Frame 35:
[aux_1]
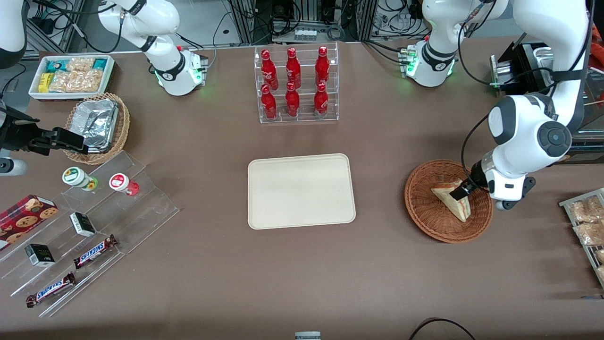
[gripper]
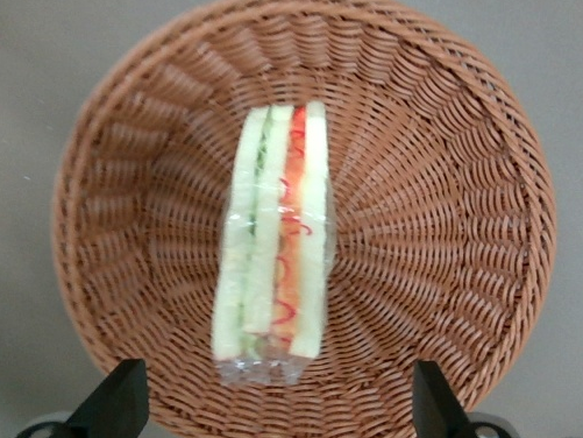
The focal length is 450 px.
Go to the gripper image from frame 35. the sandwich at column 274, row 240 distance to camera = 215 mm
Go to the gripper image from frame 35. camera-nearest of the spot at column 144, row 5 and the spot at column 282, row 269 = The spot at column 282, row 269
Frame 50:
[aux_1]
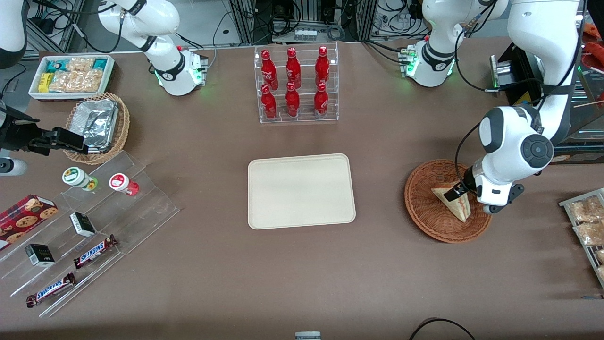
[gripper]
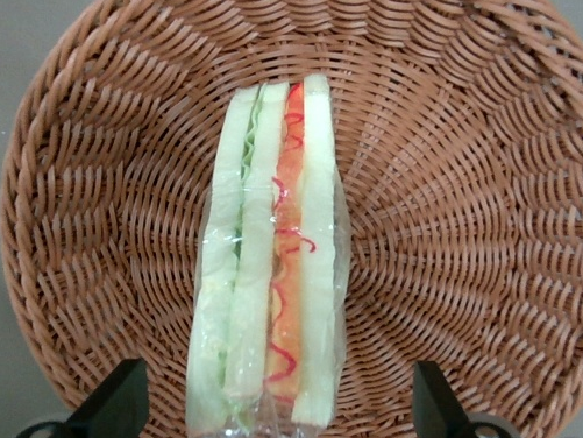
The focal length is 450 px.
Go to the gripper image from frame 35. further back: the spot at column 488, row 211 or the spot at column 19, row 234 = The spot at column 19, row 234
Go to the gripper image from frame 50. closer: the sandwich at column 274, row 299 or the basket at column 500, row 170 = The sandwich
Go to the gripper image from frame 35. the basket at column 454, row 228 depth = 296 mm
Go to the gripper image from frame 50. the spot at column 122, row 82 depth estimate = 212 mm
